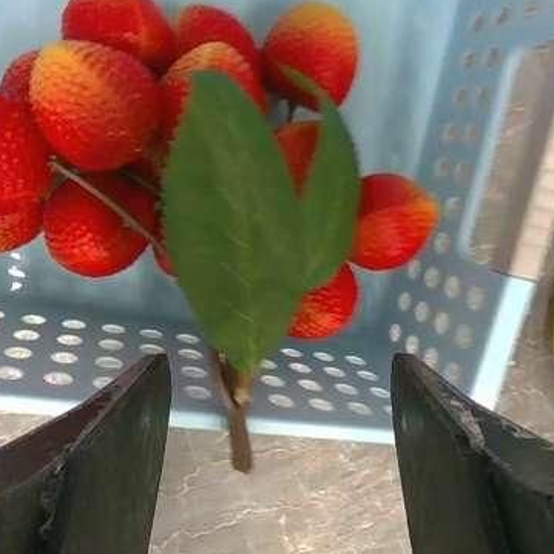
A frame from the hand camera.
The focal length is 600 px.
[request] Can u tell how long the green leaf at 232,202 is
(Unit: inches) A rough figure will do. Leave out the unit.
[reply] 3
[request] Tell me the distance between the camera and the green leaf at 232,202. (Unit: inches) A rough figure will do. Leave out the unit.
[reply] 6
